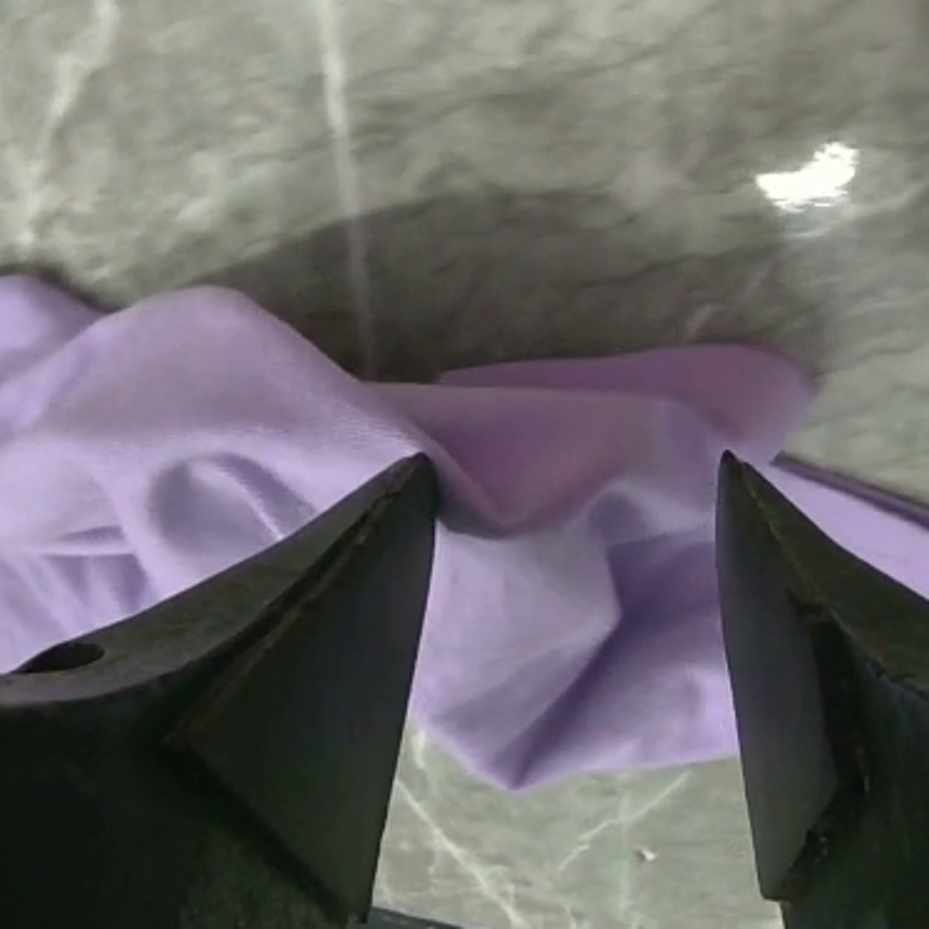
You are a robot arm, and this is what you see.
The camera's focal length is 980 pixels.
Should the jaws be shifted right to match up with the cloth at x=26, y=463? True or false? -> False
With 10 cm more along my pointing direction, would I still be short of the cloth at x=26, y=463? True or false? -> False
